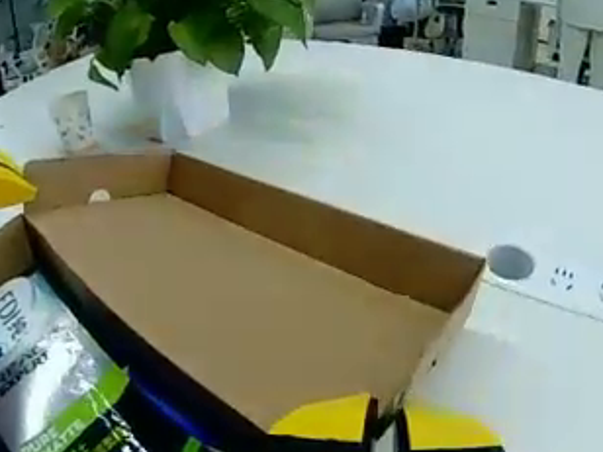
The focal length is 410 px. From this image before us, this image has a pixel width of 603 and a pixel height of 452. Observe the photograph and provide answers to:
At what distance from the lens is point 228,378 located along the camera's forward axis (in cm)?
16.0

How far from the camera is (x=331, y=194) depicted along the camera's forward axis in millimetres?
401

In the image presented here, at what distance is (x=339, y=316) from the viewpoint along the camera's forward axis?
0.732 ft

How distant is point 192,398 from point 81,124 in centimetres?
55.6

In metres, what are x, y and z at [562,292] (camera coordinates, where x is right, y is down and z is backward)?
(0.193, 0.053, -0.262)

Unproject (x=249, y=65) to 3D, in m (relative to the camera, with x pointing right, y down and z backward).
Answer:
(-0.121, -0.340, -0.838)

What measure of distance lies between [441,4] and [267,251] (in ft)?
12.991

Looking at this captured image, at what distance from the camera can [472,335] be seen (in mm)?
249

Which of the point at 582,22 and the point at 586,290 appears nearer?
the point at 586,290

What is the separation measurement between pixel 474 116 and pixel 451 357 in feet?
1.332

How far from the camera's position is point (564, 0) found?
1.813 m

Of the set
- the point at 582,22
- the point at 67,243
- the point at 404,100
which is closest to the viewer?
the point at 67,243

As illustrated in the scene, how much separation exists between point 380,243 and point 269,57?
364 mm

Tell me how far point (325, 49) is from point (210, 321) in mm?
848

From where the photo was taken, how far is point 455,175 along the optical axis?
16.12 inches

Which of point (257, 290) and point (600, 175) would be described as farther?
point (600, 175)

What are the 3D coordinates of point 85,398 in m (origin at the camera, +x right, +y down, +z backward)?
(-0.108, 0.082, -0.169)

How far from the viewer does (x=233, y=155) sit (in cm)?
49.3

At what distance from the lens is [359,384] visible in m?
0.170

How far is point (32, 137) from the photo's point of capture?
678 millimetres

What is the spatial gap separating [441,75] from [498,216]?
441 mm

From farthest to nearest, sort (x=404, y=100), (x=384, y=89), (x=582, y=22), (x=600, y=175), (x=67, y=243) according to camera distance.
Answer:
(x=582, y=22) > (x=384, y=89) > (x=404, y=100) > (x=600, y=175) > (x=67, y=243)

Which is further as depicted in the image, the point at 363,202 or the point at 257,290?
the point at 363,202
